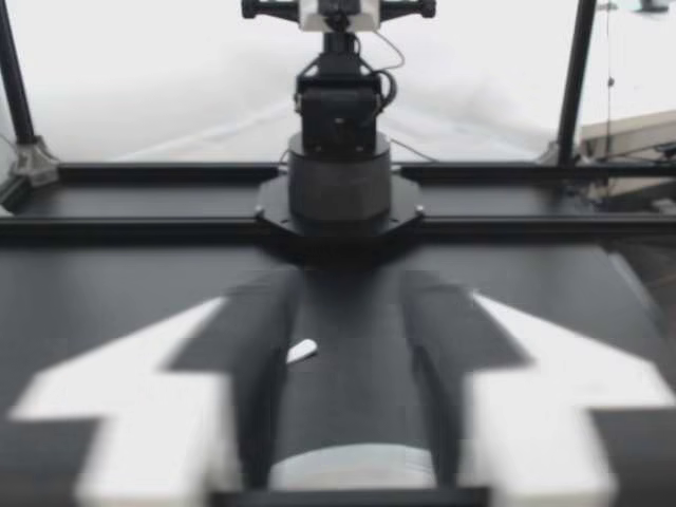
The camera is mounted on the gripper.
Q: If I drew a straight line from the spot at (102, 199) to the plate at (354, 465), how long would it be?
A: Just about 56.0 cm.
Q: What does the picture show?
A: A black work surface seen past two blurry gripper fingers, with a robot arm mounted at the far side.
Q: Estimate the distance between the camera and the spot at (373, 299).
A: Approximately 66.7 cm.
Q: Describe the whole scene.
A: A dark tabletop with a black frame has a robot arm on a round black base at its far edge, in front of a bright, whitish background. A small white object lies near the middle, and part of a pale, rounded object shows at the bottom. Two blurry black and white gripper fingers reach in from the near side.
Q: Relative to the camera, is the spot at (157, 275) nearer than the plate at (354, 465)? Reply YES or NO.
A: NO
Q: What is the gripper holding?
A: Nothing that can be seen.
